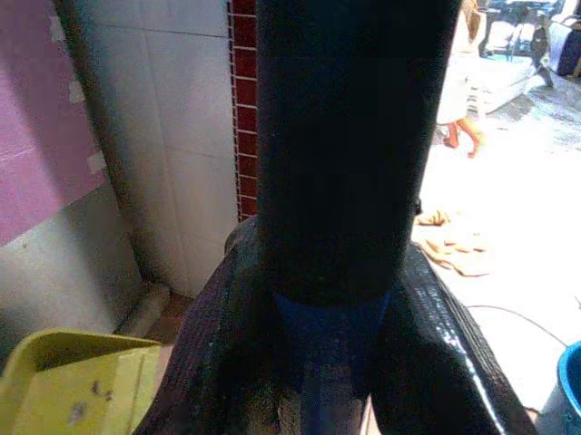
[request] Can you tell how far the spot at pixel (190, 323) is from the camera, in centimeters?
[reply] 6.2 centimeters
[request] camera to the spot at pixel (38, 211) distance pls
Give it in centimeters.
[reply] 63.0 centimeters
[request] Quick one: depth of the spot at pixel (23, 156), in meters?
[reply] 0.589 meters
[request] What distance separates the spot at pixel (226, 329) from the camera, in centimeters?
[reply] 5.7 centimeters
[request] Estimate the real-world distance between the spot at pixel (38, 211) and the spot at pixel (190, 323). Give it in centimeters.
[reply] 70.1 centimeters
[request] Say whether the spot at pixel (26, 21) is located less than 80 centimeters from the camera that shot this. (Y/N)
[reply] Y
